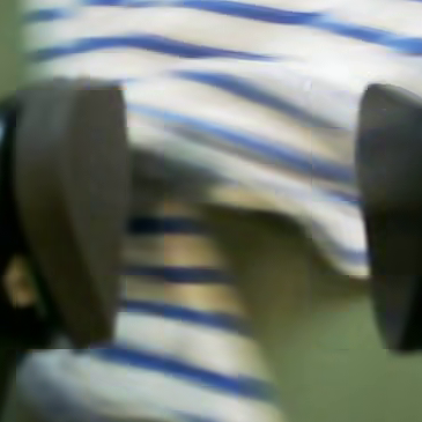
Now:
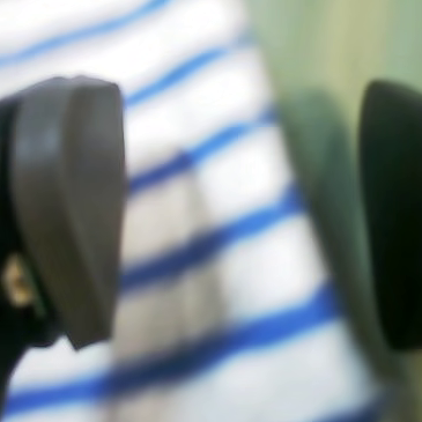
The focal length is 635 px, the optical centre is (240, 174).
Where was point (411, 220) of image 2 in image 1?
on the gripper
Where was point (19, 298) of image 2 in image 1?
on the gripper
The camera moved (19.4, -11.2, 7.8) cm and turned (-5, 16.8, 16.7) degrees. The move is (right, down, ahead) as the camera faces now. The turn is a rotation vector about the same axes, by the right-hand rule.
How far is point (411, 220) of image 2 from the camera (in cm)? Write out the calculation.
In image 1: it moves with the camera, so can't triangulate
Estimated depth ≈ 8.7 cm
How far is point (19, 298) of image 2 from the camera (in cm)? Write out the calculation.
In image 1: it moves with the camera, so can't triangulate
Estimated depth ≈ 8.8 cm
